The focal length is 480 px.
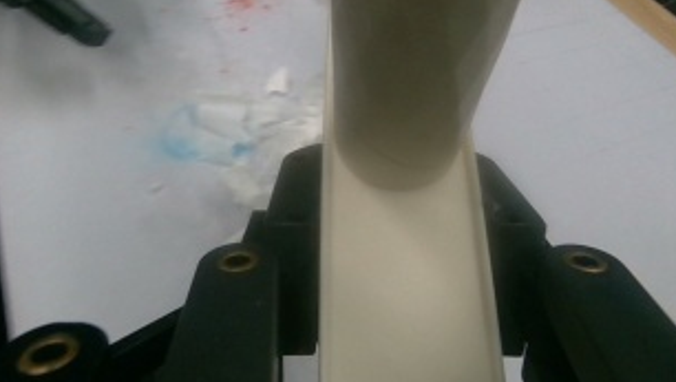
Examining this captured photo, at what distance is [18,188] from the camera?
237mm

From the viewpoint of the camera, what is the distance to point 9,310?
0.671ft

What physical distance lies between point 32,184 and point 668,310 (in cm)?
33.3

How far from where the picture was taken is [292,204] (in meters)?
0.087

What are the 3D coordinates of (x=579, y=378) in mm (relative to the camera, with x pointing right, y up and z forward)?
(30, -23, 59)

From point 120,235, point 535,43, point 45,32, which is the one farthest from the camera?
point 535,43

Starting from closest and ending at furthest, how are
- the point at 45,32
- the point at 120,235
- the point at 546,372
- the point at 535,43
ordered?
1. the point at 546,372
2. the point at 120,235
3. the point at 45,32
4. the point at 535,43

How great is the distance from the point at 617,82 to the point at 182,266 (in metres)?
0.340

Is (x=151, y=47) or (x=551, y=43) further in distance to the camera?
(x=551, y=43)

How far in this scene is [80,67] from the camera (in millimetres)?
289

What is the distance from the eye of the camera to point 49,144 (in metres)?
0.255

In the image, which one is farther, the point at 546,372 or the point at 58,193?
the point at 58,193

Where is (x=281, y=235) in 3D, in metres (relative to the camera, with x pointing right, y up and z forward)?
(-0.009, -0.007, 0.081)

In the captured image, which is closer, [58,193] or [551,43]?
[58,193]

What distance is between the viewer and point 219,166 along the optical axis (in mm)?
262

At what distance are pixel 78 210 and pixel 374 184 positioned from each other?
199 mm

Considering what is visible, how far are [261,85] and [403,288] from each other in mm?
248

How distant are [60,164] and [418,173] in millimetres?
226

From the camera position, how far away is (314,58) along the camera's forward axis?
0.325 m

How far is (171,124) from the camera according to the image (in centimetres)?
27.4

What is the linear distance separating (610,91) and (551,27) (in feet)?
0.258

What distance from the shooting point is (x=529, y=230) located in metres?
0.082

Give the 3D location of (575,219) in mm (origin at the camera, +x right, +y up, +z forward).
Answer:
(138, -17, 277)
